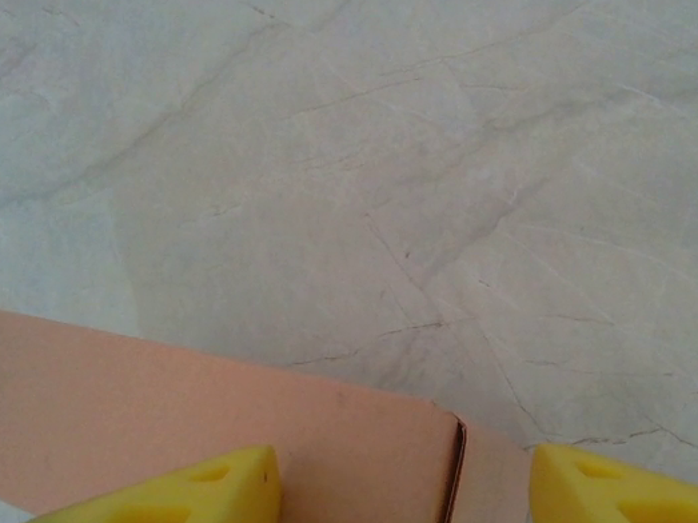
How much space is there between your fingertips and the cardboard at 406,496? approximately 0.5 centimeters
